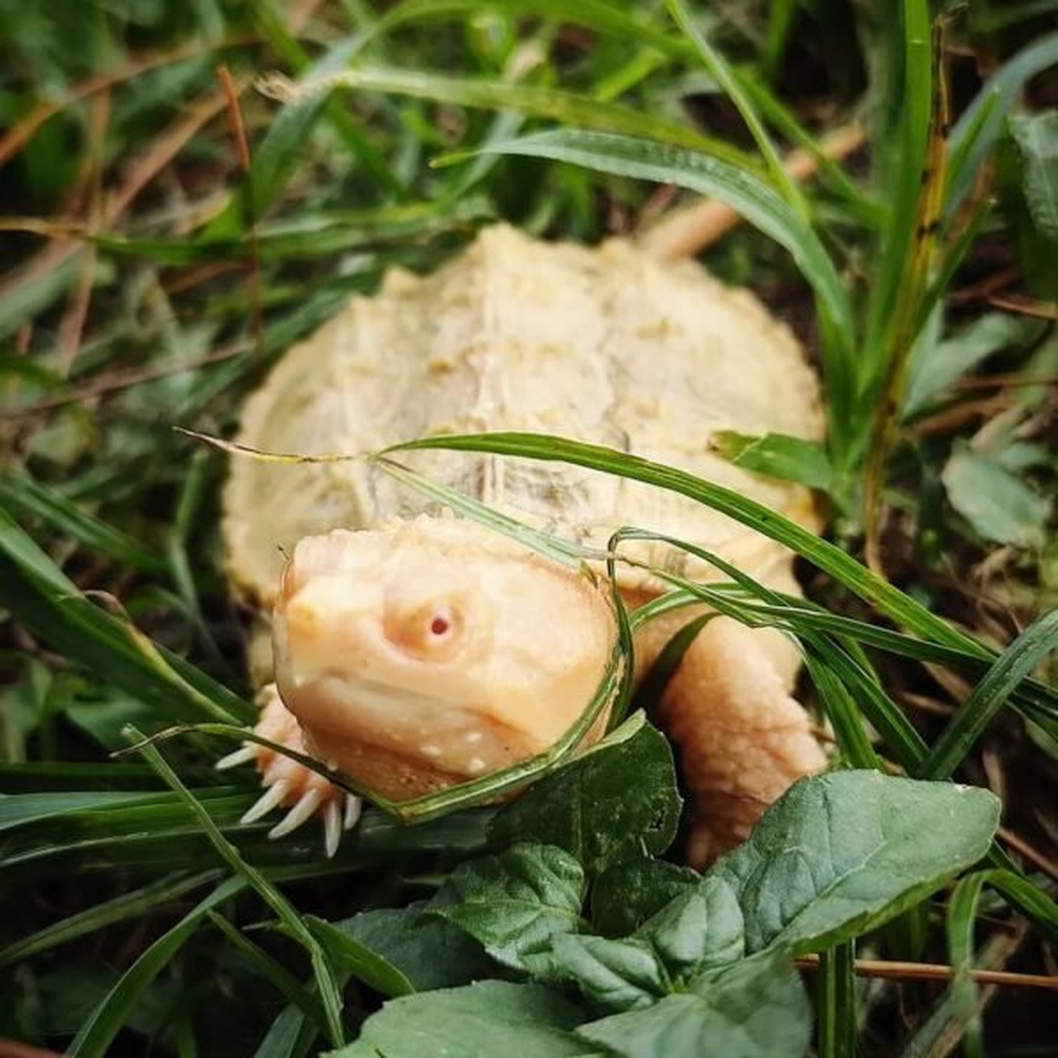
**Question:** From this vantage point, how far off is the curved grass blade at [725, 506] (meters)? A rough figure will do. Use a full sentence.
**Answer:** In this image, the depth of the curved grass blade at [725, 506] is roughly 0.20 m.

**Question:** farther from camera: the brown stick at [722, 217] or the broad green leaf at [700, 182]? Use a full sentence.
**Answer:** Looking at the brown stick at [722, 217] and the broad green leaf at [700, 182], the one further back is the brown stick.

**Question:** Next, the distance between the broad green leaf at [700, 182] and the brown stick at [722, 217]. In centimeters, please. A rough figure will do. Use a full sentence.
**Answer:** The Euclidean distance from the broad green leaf at [700, 182] to the brown stick at [722, 217] measures 7 cm.

